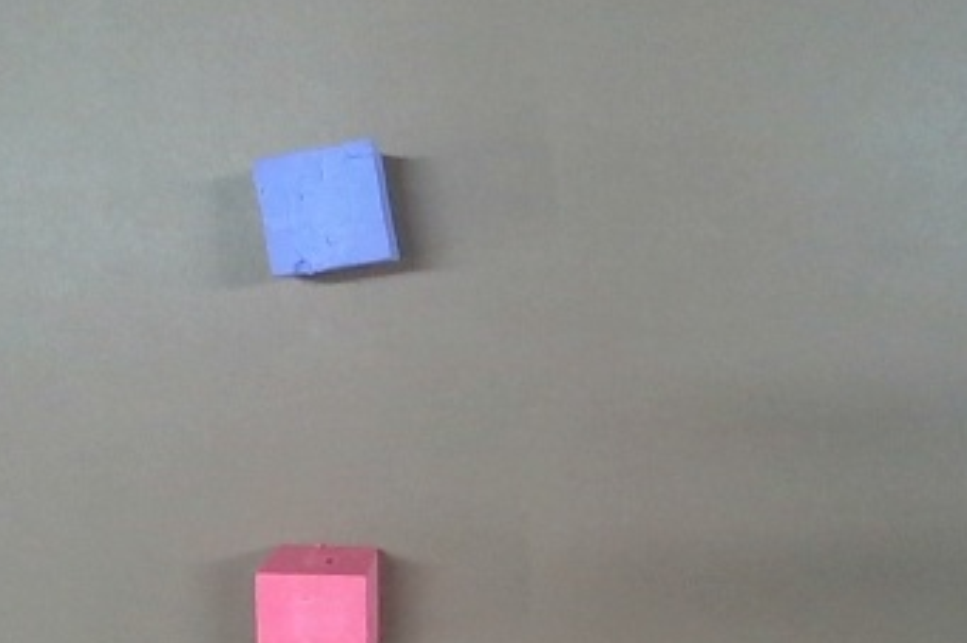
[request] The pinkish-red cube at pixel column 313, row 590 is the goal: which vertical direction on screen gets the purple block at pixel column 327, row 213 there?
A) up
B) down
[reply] B
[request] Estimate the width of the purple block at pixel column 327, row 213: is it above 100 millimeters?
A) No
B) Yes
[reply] A
